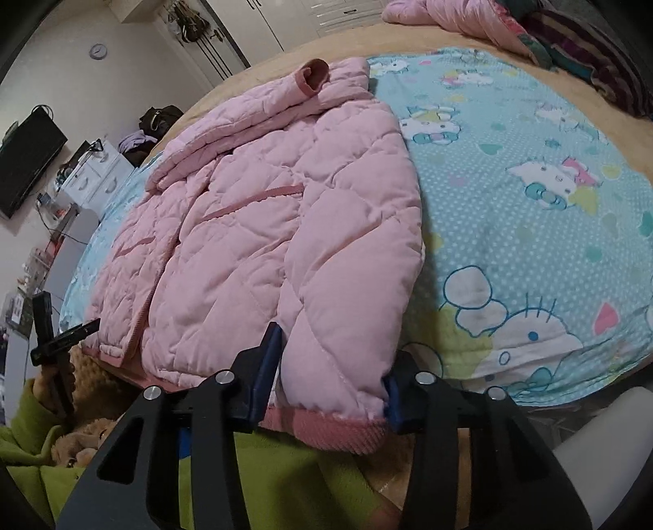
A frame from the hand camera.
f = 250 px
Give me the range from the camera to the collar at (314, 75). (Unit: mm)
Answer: Around 327 mm
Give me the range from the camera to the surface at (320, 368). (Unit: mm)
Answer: Around 96 mm
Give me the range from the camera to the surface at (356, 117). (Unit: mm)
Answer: Around 252 mm
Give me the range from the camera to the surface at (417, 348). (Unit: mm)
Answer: Around 137 mm
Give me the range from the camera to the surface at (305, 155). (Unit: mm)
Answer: Around 238 mm
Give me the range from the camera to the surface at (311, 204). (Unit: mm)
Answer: Around 187 mm
